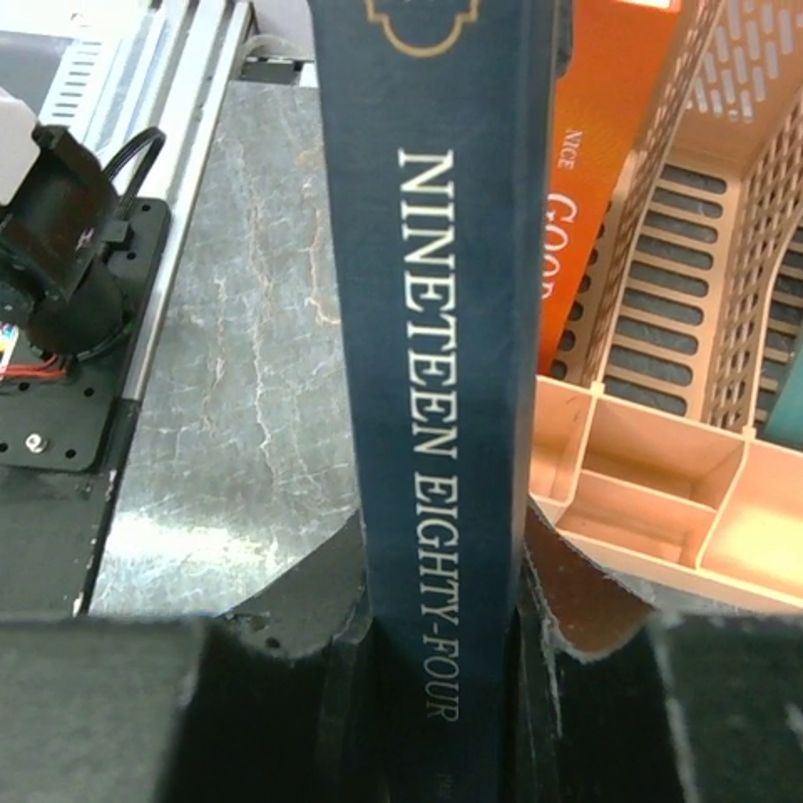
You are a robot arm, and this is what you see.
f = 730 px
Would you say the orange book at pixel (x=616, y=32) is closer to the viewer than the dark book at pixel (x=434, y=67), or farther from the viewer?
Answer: farther
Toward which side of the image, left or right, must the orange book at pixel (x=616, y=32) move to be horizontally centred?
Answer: left
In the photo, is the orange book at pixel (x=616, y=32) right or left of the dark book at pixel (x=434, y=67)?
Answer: right
